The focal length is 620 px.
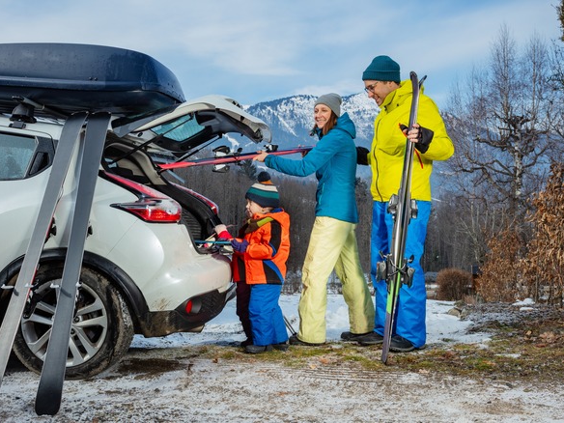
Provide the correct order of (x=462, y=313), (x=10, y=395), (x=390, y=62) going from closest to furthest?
(x=10, y=395) → (x=390, y=62) → (x=462, y=313)

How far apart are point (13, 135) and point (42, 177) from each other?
0.36 metres

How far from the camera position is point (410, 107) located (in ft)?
15.0

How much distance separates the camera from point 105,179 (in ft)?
13.1

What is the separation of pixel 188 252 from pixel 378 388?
1.50 metres

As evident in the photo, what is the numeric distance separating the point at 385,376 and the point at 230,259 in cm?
153

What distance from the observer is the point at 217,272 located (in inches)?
173

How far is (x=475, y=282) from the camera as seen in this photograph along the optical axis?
1719 centimetres

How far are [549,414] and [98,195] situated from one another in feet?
9.36

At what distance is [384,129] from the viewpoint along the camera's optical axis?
4891mm

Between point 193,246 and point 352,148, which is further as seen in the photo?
point 352,148

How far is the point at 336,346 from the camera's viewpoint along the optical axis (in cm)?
504

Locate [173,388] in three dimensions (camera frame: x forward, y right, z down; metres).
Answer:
(3.67, -0.63, 1.03)

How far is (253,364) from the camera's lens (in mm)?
4319

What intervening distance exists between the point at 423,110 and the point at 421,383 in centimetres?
205

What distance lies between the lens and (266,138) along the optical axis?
4946 mm

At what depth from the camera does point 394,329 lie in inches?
190

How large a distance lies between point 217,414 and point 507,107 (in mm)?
24828

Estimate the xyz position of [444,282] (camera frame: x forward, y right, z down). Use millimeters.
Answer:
(22081, 5804, 2532)

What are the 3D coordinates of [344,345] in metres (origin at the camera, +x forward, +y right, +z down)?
(5.09, 0.51, 1.09)

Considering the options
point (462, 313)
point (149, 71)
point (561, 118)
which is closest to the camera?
point (149, 71)

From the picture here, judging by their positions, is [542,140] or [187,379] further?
[542,140]

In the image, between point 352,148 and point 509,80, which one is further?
point 509,80
